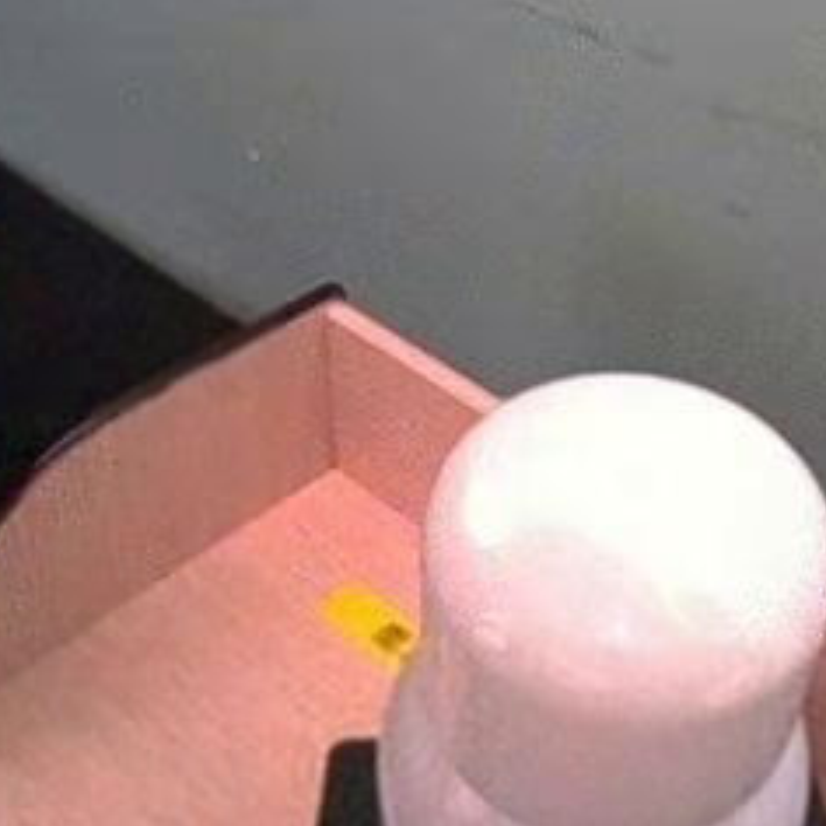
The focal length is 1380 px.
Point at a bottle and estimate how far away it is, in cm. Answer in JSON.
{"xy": [593, 743], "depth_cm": 10.4}
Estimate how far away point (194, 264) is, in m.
0.580
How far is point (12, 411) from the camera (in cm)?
51.5
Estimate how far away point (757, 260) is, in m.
0.364
